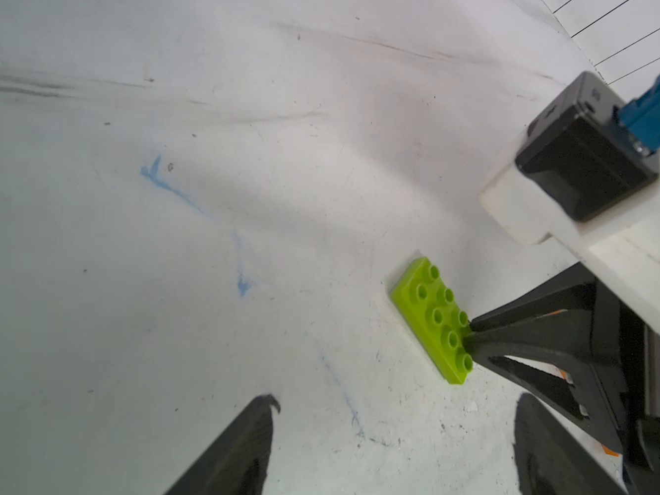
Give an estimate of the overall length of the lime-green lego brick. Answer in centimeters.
Physically, the lime-green lego brick is about 6.8 cm in length.
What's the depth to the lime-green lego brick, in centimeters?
In camera coordinates, the lime-green lego brick has a depth of 18.6 cm.
